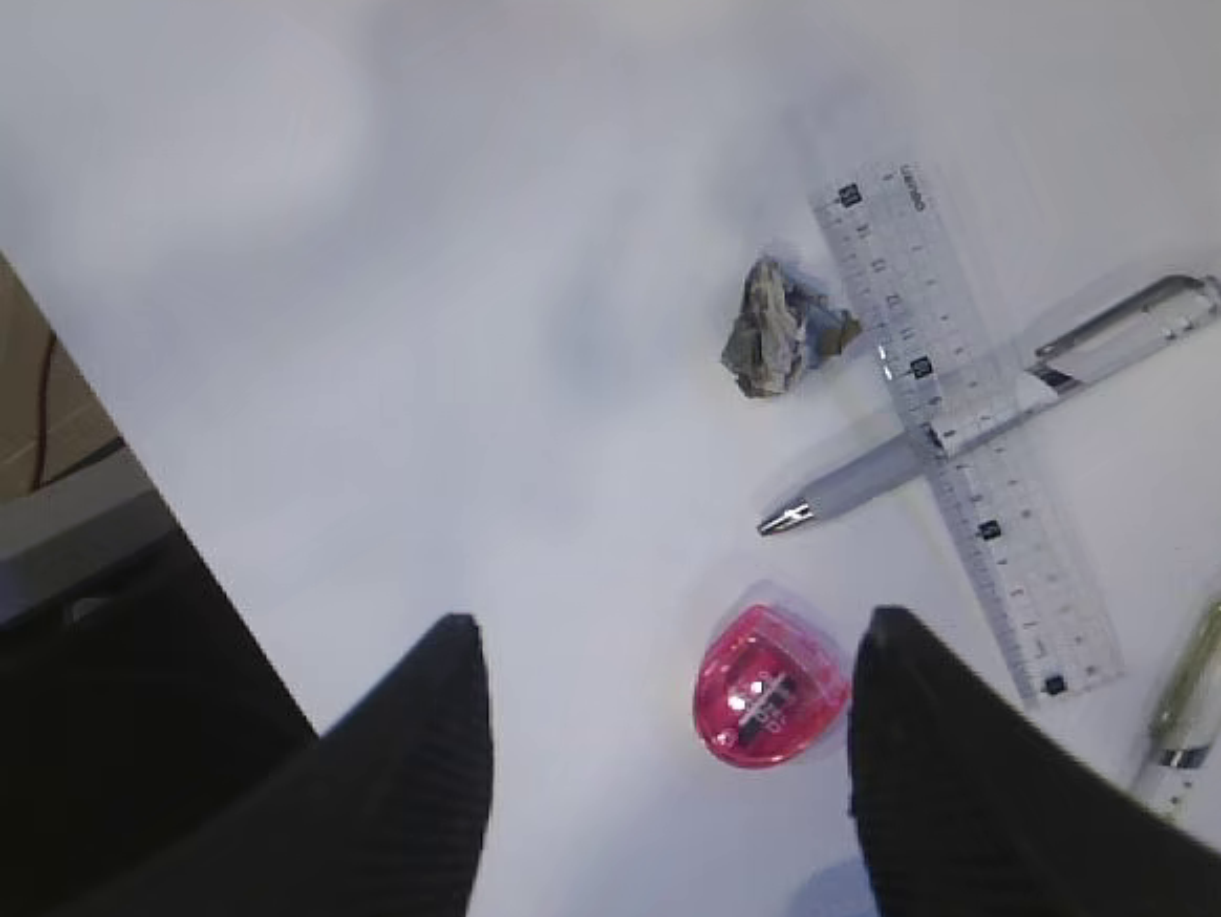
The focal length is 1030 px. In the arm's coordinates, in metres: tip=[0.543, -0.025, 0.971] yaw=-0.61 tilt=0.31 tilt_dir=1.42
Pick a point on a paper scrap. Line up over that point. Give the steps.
Paper scrap: at (781, 326)
Spot straight below the gripper: (739, 417)
Gap right in the image ≈ 0.011 m
Gap up in the image ≈ 0.027 m
Image right, in the arm's axes = (cos(yaw), sin(yaw)) = (cos(-0.61), sin(-0.61)) = (0.820, -0.573)
Image up, in the arm's axes = (-sin(yaw), cos(yaw)) = (0.573, 0.820)
Move = gap right × image right + gap up × image up = 0.011 × (0.820, -0.573) + 0.027 × (0.573, 0.820) = (0.024, 0.016) m
Target = tip + move = (0.543, -0.025) + (0.024, 0.016) = (0.567, -0.009) m
Length of the move = √(0.024² + 0.016²) = 0.029 m
Lined up before the move (within 0.02 m)? 0.029 ≥ 0.02, so no
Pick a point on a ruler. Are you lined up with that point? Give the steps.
Ruler: at (966, 433)
Spot straight below the gripper: (739, 417)
Gap right in the image ≈ 0.063 m
Gap up in the image ≈ -0.003 m
Image right, in the arm's axes = (cos(yaw), sin(yaw)) = (cos(-0.61), sin(-0.61)) = (0.820, -0.573)
Image up, in the arm's axes = (-sin(yaw), cos(yaw)) = (0.573, 0.820)
Move = gap right × image right + gap up × image up = 0.063 × (0.820, -0.573) + (-0.003) × (0.573, 0.820) = (0.050, -0.039) m
Target = tip + move = (0.543, -0.025) + (0.050, -0.039) = (0.593, -0.064) m
Length of the move = √(0.050² + (-0.039)²) = 0.063 m
Lined up (within 0.02 m)? 0.063 ≥ 0.02, so no
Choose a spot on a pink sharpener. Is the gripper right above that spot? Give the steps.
Pink sharpener: at (773, 685)
Spot straight below the gripper: (739, 417)
Gap right in the image ≈ 0.011 m
Gap up in the image ≈ -0.072 m
Image right, in the arm's axes = (cos(yaw), sin(yaw)) = (cos(-0.61), sin(-0.61)) = (0.820, -0.573)
Image up, in the arm's axes = (-sin(yaw), cos(yaw)) = (0.573, 0.820)
Move = gap right × image right + gap up × image up = 0.011 × (0.820, -0.573) + (-0.072) × (0.573, 0.820) = (-0.032, -0.065) m
Target = tip + move = (0.543, -0.025) + (-0.032, -0.065) = (0.511, -0.090) m
Length of the move = √((-0.032)² + (-0.065)²) = 0.072 m
Lined up (within 0.02 m)? 0.072 ≥ 0.02, so no
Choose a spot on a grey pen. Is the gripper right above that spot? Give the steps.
Grey pen: at (1010, 399)
Spot straight below the gripper: (739, 417)
Gap right in the image ≈ 0.074 m
Gap up in the image ≈ 0.007 m
Image right, in the arm's axes = (cos(yaw), sin(yaw)) = (cos(-0.61), sin(-0.61)) = (0.820, -0.573)
Image up, in the arm's axes = (-sin(yaw), cos(yaw)) = (0.573, 0.820)
Move = gap right × image right + gap up × image up = 0.074 × (0.820, -0.573) + 0.007 × (0.573, 0.820) = (0.065, -0.037) m
Target = tip + move = (0.543, -0.025) + (0.065, -0.037) = (0.608, -0.062) m
Length of the move = √(0.065² + (-0.037)²) = 0.075 m
Lined up (within 0.02 m)? 0.075 ≥ 0.02, so no
